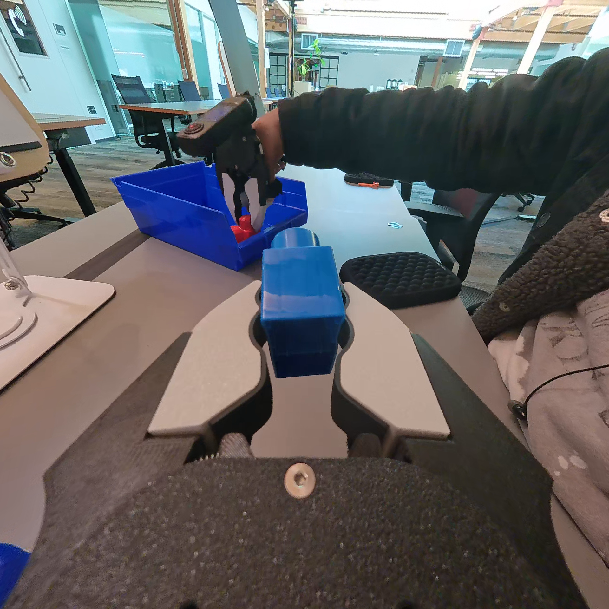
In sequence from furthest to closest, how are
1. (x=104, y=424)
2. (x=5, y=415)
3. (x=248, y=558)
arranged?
(x=5, y=415)
(x=104, y=424)
(x=248, y=558)

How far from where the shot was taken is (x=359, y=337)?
0.298ft

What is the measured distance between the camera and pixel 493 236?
7.836 feet

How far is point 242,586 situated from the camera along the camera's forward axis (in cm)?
3.7

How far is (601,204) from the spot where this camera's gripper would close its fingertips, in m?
0.300

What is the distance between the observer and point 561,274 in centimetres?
25.2

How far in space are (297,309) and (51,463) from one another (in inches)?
10.08

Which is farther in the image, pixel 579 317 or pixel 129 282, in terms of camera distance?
pixel 129 282

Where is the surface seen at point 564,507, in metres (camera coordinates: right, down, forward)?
(0.195, 0.152, 0.191)

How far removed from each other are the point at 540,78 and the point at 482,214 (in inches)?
26.80

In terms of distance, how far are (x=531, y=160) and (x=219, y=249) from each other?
44.8cm

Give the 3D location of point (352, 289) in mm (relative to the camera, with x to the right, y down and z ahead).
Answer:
(22, -7, 119)

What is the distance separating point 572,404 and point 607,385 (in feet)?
0.086

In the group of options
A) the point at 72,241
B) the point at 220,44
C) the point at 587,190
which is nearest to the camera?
the point at 587,190

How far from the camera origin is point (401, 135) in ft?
1.181

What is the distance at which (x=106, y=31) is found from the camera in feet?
14.160

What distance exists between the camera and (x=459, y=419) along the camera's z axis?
0.212 feet

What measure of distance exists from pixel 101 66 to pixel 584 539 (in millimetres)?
7355

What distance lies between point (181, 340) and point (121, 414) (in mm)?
28

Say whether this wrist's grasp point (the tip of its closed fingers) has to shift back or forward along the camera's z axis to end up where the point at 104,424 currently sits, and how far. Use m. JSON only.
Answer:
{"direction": "back", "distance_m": 0.082}

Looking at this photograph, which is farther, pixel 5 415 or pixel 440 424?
pixel 5 415

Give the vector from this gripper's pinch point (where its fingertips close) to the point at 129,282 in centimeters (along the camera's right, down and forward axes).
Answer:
(-26.4, -2.4, 24.5)

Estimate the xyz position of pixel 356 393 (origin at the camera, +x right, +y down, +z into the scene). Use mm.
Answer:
(14, 25, 71)

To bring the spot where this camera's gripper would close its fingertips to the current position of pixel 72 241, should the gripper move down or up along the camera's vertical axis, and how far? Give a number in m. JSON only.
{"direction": "up", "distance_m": 0.108}

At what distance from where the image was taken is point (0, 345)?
0.277m

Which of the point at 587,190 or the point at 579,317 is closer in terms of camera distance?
the point at 579,317

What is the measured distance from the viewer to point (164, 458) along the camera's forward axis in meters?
0.056
